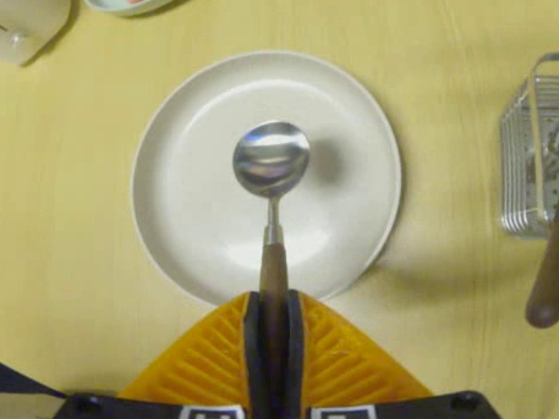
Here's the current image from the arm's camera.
In camera coordinates, the white plate at column 197, row 207 has a depth of 306 mm.
In camera coordinates, the surface at column 546, row 26 has a depth of 232 mm.
In camera coordinates, the surface at column 313, row 171 has a depth of 281 mm.
In camera coordinates, the surface at column 234, row 329 has a depth of 123 mm.
In camera coordinates, the surface at column 225, row 102 has a depth of 306 mm.
In camera coordinates, the surface at column 339, row 143 has a depth of 276 mm.
